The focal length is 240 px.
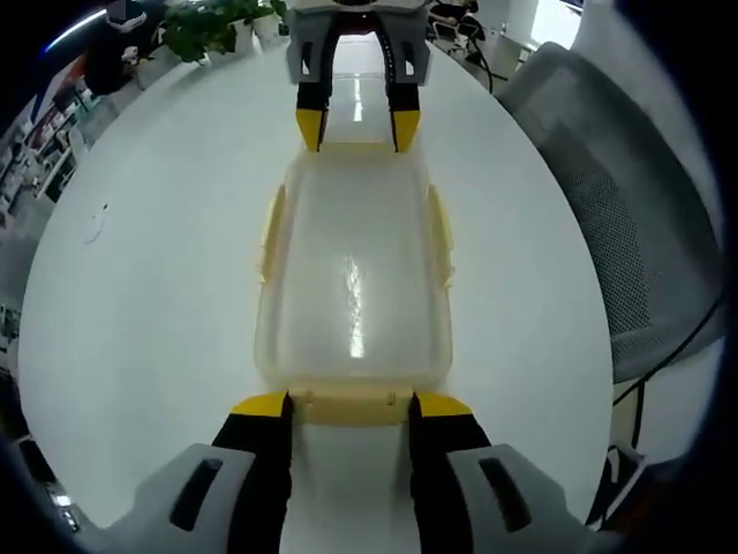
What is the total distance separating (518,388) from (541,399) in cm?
2.5

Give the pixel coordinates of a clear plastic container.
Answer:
[352,277]

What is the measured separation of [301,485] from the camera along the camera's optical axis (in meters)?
0.105

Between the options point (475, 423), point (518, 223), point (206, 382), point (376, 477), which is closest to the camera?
point (475, 423)

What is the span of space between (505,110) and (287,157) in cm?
32.0

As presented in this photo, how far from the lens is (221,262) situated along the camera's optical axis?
0.158 meters

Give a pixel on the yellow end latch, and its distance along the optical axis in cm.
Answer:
[352,413], 10.9 cm

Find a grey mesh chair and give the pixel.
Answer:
(623, 208)

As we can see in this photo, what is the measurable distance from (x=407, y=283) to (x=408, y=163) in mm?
114

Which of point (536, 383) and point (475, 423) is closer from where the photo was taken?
point (475, 423)

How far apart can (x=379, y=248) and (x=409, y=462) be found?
0.424 ft

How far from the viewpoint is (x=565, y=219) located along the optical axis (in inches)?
6.79

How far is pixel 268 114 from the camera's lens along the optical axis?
23.1 centimetres

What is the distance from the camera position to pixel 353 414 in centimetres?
11.0

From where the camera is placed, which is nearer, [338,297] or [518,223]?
[338,297]

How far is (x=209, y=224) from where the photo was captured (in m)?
0.172

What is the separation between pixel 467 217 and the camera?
169 mm

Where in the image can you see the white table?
[150,289]

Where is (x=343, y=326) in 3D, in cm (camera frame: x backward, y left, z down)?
(-12.9, 1.1, 2.4)

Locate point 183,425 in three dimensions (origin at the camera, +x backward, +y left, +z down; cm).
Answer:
(-11.4, 12.8, 10.2)

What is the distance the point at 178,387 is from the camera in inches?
4.91
